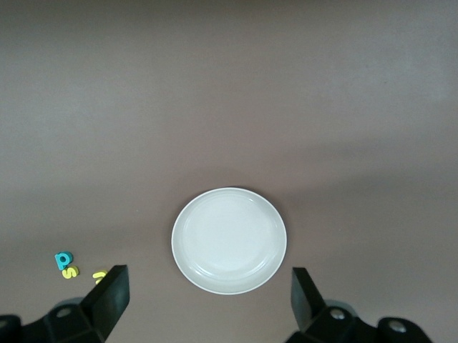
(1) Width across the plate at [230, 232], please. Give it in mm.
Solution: Roughly 200mm.
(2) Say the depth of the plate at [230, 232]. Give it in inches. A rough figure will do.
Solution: That's 20in.
